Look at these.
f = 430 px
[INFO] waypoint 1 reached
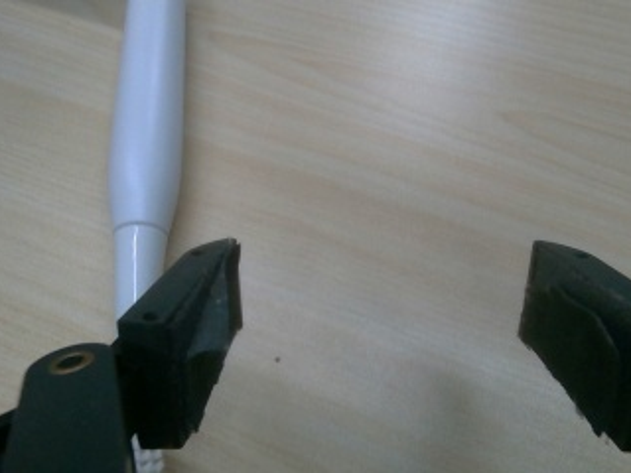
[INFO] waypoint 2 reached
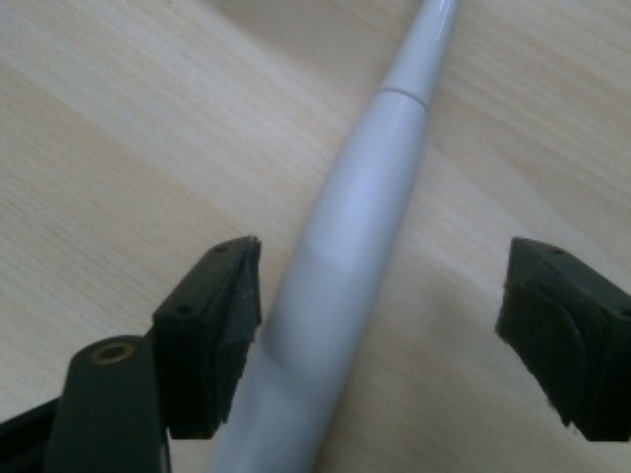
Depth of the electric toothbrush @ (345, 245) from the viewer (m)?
0.117
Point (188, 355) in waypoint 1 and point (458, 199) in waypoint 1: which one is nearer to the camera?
point (188, 355) in waypoint 1
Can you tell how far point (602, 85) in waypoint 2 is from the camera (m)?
0.136
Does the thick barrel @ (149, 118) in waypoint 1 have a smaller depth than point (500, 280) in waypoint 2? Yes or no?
No.
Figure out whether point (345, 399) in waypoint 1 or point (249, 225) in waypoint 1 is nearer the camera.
point (345, 399) in waypoint 1
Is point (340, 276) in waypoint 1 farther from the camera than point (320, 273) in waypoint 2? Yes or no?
Yes.
